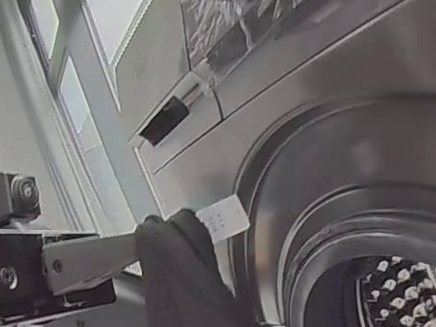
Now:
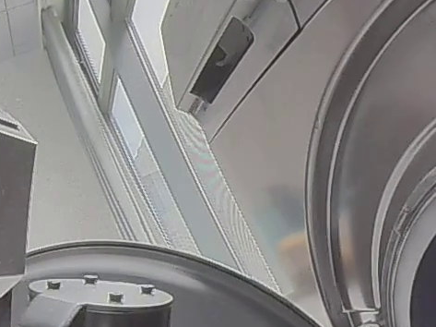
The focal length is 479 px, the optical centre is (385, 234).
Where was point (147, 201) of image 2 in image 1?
[90, 177]
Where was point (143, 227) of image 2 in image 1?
[83, 202]
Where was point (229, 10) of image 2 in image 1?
[171, 90]
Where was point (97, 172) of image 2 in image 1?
[42, 149]
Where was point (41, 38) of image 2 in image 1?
out of view
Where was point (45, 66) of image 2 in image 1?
out of view
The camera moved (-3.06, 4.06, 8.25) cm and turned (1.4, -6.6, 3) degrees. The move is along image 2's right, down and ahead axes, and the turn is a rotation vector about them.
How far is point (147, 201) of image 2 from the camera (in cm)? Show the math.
In image 1: (90, 177)
Lens distortion: too large to triangulate
Depth by eye: about 337.9 cm
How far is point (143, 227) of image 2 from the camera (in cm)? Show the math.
In image 1: (83, 202)
Lens distortion: too large to triangulate
Depth by eye: about 336.2 cm
